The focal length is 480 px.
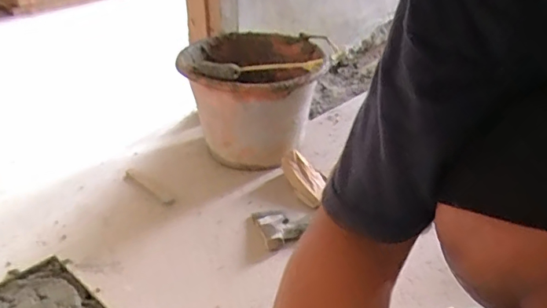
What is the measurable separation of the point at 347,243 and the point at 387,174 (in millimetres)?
61

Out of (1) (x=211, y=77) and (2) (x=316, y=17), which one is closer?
(1) (x=211, y=77)

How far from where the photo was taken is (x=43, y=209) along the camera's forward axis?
2.542 ft

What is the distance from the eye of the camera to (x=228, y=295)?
2.063ft

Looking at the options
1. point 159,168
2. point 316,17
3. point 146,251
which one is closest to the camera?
point 146,251

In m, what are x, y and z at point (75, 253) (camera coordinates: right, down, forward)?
(-0.291, 0.146, 0.703)

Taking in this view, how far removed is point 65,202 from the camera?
31.65 inches

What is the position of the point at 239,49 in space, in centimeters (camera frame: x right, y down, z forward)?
(-6.9, -20.9, 96.0)

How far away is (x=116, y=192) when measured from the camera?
2.717ft

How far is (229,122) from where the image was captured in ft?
2.77

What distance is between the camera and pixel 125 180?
0.86 metres

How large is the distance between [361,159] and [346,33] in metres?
1.07

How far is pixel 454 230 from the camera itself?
26.6 centimetres

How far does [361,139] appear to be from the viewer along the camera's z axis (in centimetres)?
30.6

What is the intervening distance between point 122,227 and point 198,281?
0.551ft

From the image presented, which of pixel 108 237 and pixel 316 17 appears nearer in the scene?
pixel 108 237

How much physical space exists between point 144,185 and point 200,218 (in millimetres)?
142

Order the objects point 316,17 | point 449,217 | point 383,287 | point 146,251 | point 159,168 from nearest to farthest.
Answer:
1. point 449,217
2. point 383,287
3. point 146,251
4. point 159,168
5. point 316,17

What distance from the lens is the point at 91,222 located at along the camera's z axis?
75.4 cm

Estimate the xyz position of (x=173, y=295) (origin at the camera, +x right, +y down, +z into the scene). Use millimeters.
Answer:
(-131, 184, 625)

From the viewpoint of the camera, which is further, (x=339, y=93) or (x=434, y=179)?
(x=339, y=93)

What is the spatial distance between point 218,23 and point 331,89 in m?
0.40

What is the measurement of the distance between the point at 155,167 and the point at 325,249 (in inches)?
24.90
